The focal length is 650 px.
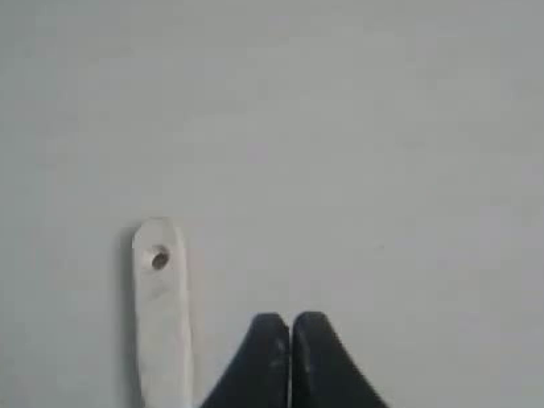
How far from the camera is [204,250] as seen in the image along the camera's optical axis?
0.32 metres

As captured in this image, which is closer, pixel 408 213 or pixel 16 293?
pixel 408 213

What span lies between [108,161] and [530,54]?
229 mm

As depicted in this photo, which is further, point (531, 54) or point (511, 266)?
point (531, 54)

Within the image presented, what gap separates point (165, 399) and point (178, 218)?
8.9cm

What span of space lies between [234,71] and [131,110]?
6.3 cm

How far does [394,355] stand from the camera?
279 mm

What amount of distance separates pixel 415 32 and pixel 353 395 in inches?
11.39

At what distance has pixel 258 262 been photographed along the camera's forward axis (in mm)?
314

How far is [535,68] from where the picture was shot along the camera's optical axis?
0.32m

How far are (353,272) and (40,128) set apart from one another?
0.21m

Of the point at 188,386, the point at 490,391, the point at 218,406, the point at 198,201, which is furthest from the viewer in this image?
the point at 198,201

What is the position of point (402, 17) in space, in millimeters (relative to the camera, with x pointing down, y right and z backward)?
(-102, 71, -353)

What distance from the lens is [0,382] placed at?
32.2 centimetres

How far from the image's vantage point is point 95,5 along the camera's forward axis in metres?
0.42

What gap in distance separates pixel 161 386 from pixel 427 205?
0.484ft

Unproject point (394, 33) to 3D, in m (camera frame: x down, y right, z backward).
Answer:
(-0.093, 0.066, -0.350)

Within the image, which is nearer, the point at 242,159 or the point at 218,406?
the point at 218,406

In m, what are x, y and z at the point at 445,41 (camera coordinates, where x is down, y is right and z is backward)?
(-0.086, 0.091, -0.339)

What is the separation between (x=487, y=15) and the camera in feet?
1.11

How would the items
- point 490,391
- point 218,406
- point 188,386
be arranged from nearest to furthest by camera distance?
point 218,406, point 490,391, point 188,386

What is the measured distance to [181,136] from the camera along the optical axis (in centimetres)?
35.7

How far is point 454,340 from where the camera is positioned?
0.904 feet
